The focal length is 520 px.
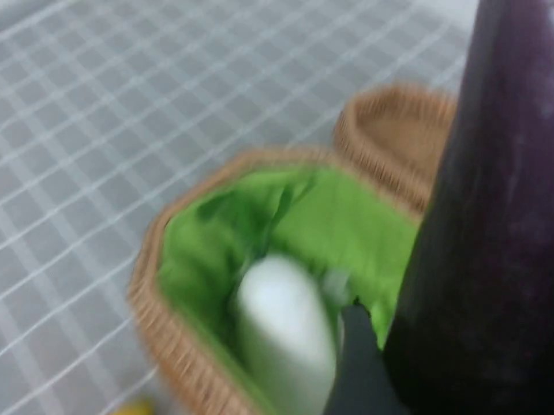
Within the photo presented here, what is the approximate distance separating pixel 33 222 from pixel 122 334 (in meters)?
0.161

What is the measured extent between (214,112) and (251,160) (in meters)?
0.213

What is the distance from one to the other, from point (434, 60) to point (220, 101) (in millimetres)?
241

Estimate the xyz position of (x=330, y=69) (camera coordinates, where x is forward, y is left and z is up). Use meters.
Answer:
(0.593, -0.060, 0.155)

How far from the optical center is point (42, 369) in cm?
40.8

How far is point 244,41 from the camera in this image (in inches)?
25.01

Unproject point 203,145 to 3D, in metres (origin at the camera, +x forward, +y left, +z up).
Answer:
(0.542, 0.076, 0.064)

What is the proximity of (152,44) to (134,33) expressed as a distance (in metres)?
0.035

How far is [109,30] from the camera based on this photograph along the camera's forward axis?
0.672 meters

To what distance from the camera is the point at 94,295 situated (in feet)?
1.464

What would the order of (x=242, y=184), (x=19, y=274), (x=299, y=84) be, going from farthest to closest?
(x=299, y=84) → (x=19, y=274) → (x=242, y=184)

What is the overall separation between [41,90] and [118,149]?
5.91 inches

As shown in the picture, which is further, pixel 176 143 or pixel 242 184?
pixel 176 143

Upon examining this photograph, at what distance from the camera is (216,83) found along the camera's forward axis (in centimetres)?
59.5

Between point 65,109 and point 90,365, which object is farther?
point 65,109

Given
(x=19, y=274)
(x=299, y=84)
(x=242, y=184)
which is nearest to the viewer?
(x=242, y=184)

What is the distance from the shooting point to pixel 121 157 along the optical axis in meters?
0.542

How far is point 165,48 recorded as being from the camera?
2.102 ft

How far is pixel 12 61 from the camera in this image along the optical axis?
0.649 m

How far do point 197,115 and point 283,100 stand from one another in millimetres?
95

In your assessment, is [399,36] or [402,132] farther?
[399,36]

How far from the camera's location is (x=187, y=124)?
1.844 ft

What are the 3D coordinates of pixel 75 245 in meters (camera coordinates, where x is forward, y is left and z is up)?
(0.481, 0.187, -0.035)
